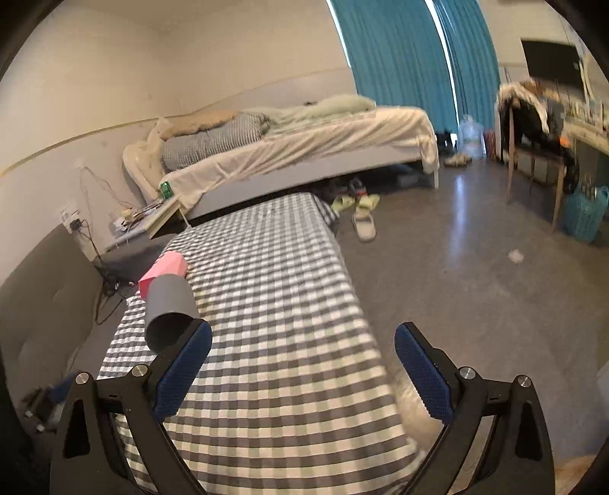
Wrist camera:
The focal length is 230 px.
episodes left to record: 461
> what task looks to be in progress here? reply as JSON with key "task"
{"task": "manipulating the grey cylinder and pink object on the checkered cloth"}
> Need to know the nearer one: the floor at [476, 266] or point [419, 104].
The floor at [476, 266].
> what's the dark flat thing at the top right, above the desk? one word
Monitor
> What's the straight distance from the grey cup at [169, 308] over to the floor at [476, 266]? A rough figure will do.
Approximately 1136 mm.
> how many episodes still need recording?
461 episodes
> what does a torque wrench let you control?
How tightly a fastener is turned
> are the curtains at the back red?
No, they're blue-teal
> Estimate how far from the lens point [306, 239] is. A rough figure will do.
Approximately 383 mm.
